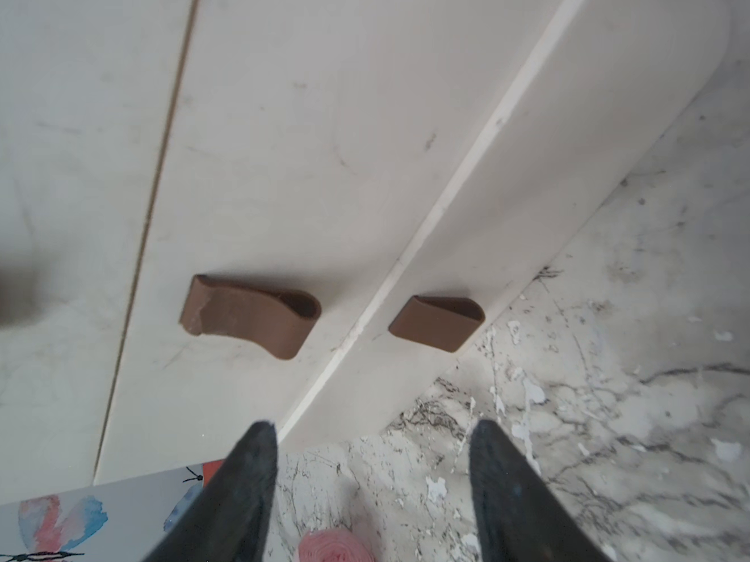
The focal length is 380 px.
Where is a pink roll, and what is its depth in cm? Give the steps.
Position in the image: (334, 547)
Edges: (297, 549), (366, 549)
Apparent span = 366 - 297 = 69 px
Real span ≈ 4.3 cm
Distance = focal length × real span / apparent span = 380 × 4.3 / 69 = 23.7 cm
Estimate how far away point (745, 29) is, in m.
0.12
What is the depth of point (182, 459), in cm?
17.5
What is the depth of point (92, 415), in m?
0.13
